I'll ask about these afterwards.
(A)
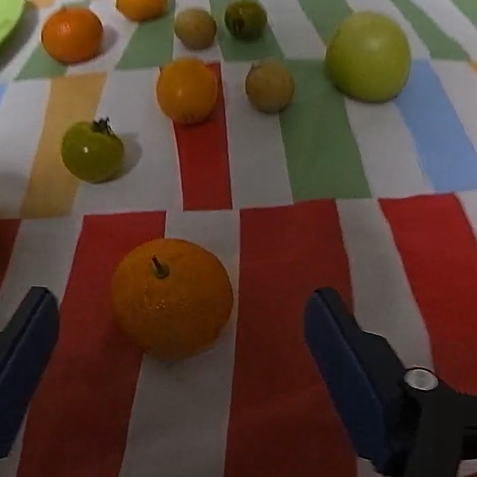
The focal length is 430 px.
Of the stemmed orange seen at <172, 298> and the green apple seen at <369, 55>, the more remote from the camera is the green apple.
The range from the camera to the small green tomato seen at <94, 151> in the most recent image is 18.8 centimetres.
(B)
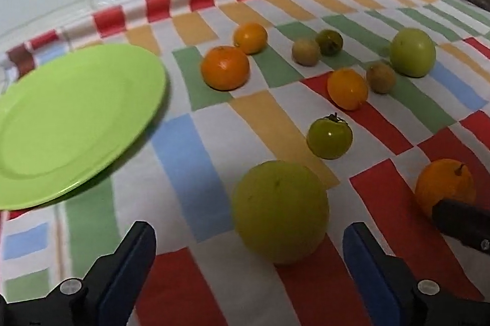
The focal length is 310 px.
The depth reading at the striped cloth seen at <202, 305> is 14.1 centimetres.
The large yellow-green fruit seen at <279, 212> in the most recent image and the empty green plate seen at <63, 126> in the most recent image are 21.7 centimetres apart.
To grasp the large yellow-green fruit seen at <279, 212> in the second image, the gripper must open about 4.6 centimetres.
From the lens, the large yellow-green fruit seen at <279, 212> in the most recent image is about 13.1 centimetres away.
